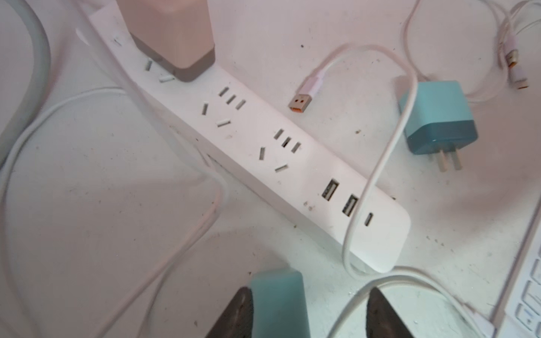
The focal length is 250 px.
Prompt: Can you tell if the teal charger at [280, 320] is closer to the camera than the white power strip at [257, 140]? (Y/N)
Response: Y.

Prompt: How far does the pink charger at [159, 12] sit from the white power strip at [257, 140]?
Response: 7 centimeters.

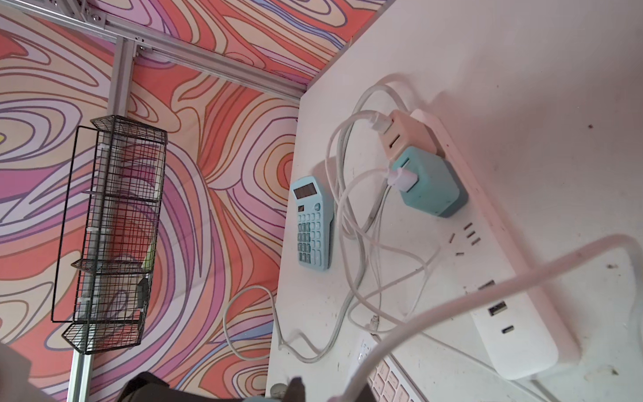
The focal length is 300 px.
Prompt: Can you tell if the surface at [629, 160] is closer to the camera than the surface at [264, 48]? (Y/N)
Response: Y.

Prompt: How far does the surface at [131, 97] sit from the surface at [455, 290]?
Response: 71 centimeters.

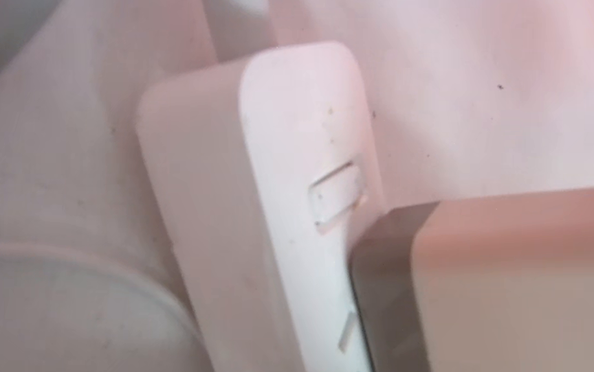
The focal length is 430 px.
Prompt: How far does the surface at [71, 238] sit from the power strip at [264, 200]?
Response: 4 centimeters.

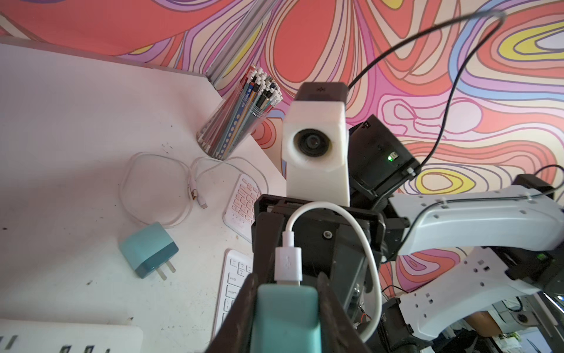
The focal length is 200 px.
Prompt: How far does the surface at [446, 200] sit from the surface at [350, 247]?
Response: 23 centimeters.

